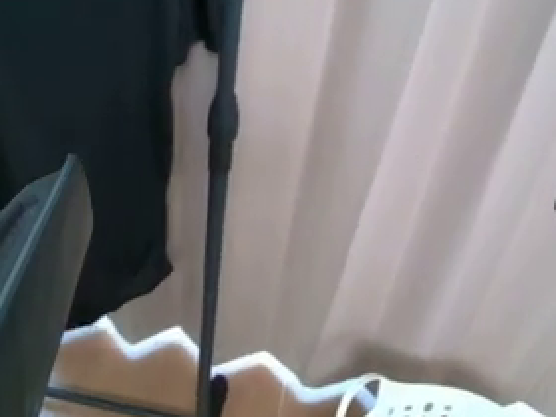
Please tell me the depth of the point at (255, 402) as seen from the camera. (in meters) Answer: 1.284
How much distance separates the camera from the point at (483, 249), in meters? Answer: 1.008
The point at (153, 354) and the point at (163, 8): distance, in meters? Answer: 0.824
I need the actual distance from the point at (300, 201) to the point at (255, 402), not the on-screen one. (in meters) Answer: 0.462
Please compute the straight-line distance between the point at (30, 92) and the point at (483, 249). (in meters) Answer: 0.698
What depth would a depth sensor at the camera report for the point at (163, 8), in meters? Answer: 0.707
If I'm looking through this camera, how far away is the point at (300, 201), in meters? Answer: 1.072
